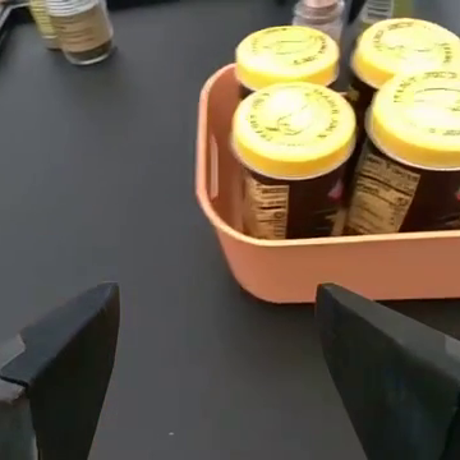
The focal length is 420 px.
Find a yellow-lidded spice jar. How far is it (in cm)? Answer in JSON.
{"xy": [294, 119], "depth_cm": 17.0}
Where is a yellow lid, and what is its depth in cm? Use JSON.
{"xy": [288, 53], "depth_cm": 20.0}
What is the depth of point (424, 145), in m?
0.15
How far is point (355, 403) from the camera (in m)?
0.09
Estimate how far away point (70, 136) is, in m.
0.37
